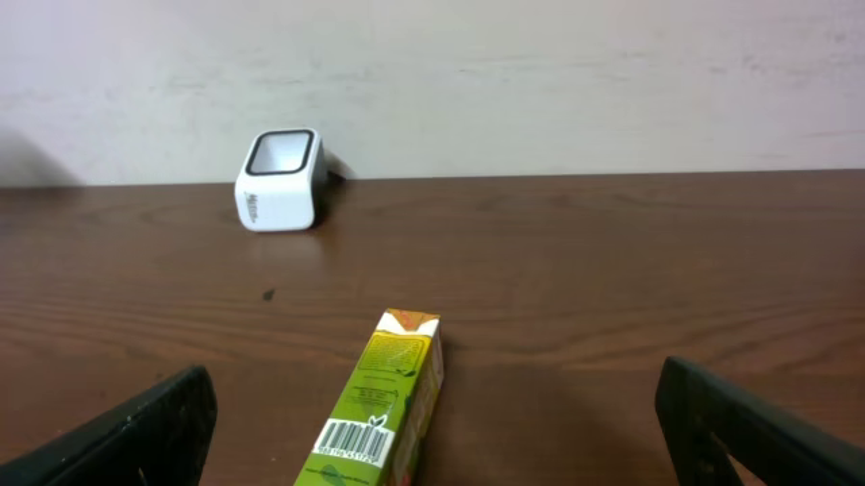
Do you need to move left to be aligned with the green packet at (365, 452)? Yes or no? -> Yes.
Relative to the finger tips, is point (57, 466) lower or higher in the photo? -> Lower.
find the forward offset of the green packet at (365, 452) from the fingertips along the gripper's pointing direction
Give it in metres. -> ~0.069 metres.
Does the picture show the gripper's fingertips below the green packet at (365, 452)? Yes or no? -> No.
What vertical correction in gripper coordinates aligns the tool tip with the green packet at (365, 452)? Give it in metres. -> 0.099 metres down.
